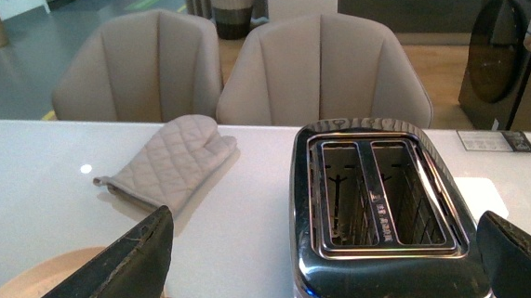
Q1. Required end-effector translation to the toaster in cm? Count right and down and forward as positive.
A1. (+6.0, +14.5, +9.6)

